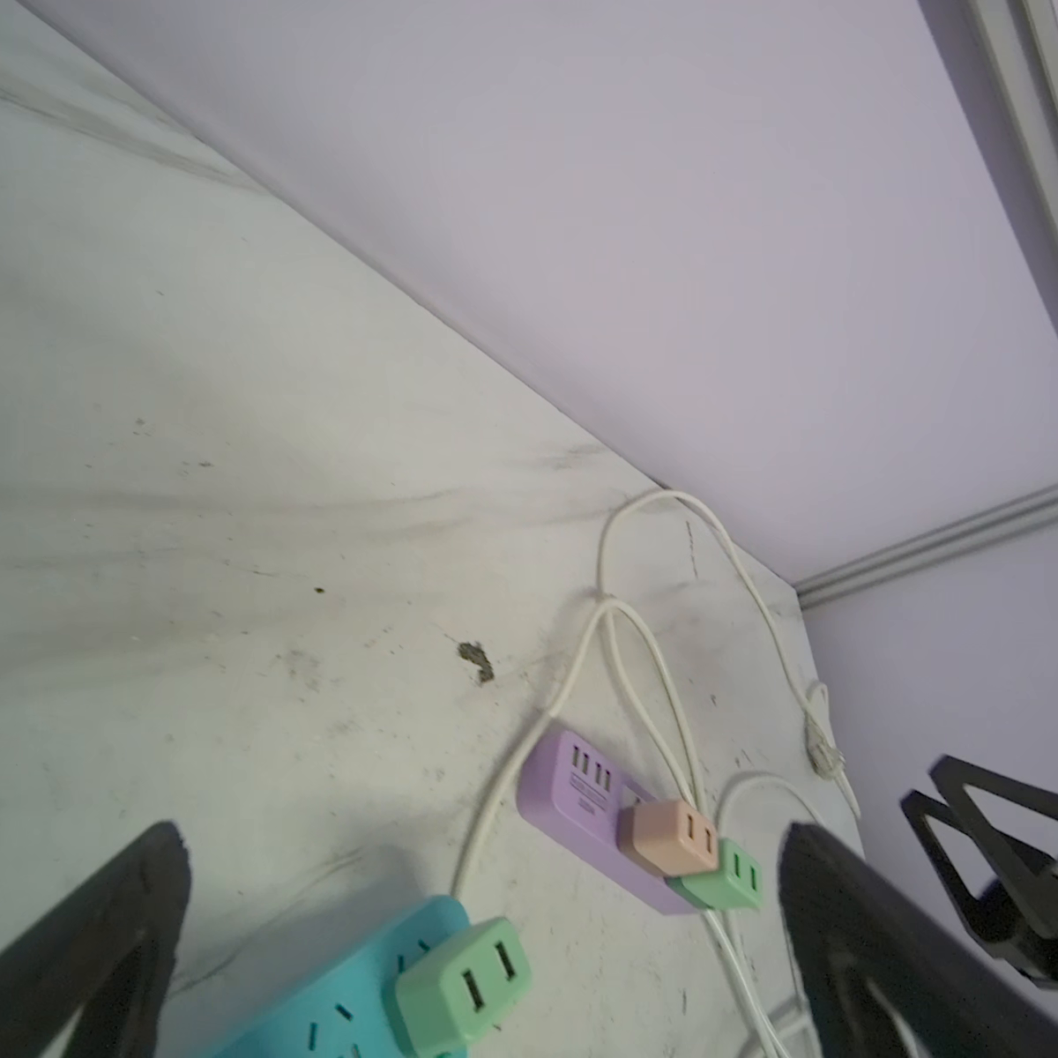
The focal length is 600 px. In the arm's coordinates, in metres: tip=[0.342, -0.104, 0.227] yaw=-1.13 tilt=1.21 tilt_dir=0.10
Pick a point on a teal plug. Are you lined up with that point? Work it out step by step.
Teal plug: pixel (464, 986)
Spot straight below the gripper: (117, 932)
Error right in the picture ≈ 0.101 m
Error up in the picture ≈ -0.017 m
Picture right, in the arm's axes = (cos(yaw), sin(yaw)) = (cos(-1.13), sin(-1.13)) = (0.427, -0.904)
Picture up, in the arm's axes = (-sin(yaw), cos(yaw)) = (0.904, 0.427)
Move = error right · picture right + error up · picture up = 0.101 · (0.427, -0.904) + (-0.017) · (0.904, 0.427) = (0.028, -0.099) m
Target = tip + move = (0.342, -0.104) + (0.028, -0.099) = (0.370, -0.203) m
Length of the move = √(0.028² + (-0.099)²) = 0.103 m
Lined up (within 0.02 m)? 0.103 ≥ 0.02, so no
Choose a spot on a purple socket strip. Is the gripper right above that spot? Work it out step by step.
Purple socket strip: pixel (575, 787)
Spot straight below the gripper: (117, 932)
Error right in the picture ≈ 0.226 m
Error up in the picture ≈ 0.074 m
Picture right, in the arm's axes = (cos(yaw), sin(yaw)) = (cos(-1.13), sin(-1.13)) = (0.427, -0.904)
Picture up, in the arm's axes = (-sin(yaw), cos(yaw)) = (0.904, 0.427)
Move = error right · picture right + error up · picture up = 0.226 · (0.427, -0.904) + 0.074 · (0.904, 0.427) = (0.163, -0.173) m
Target = tip + move = (0.342, -0.104) + (0.163, -0.173) = (0.505, -0.277) m
Length of the move = √(0.163² + (-0.173)²) = 0.238 m
Lined up (within 0.02 m)? 0.238 ≥ 0.02, so no
